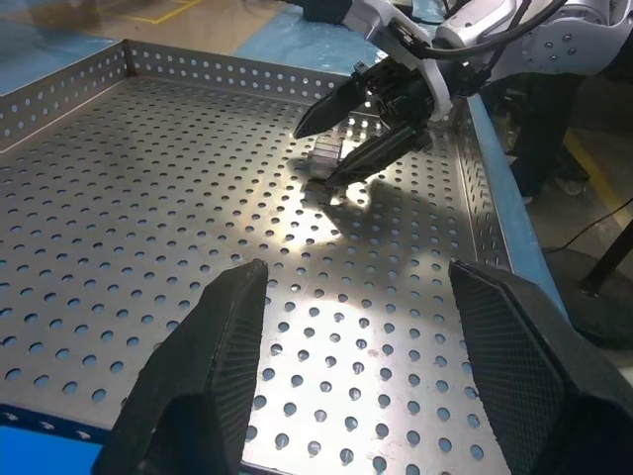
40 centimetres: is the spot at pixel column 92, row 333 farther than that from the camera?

no

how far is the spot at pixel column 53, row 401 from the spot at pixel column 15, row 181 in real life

Roughly 20.0 centimetres.

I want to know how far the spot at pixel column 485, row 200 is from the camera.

Roughly 29.4 centimetres.

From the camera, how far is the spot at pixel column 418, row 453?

It's 17.5 centimetres away.

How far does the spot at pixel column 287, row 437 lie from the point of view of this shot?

The spot at pixel column 287, row 437 sits about 17.6 centimetres away.

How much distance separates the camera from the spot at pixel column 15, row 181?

The spot at pixel column 15, row 181 sits about 29.2 centimetres away.

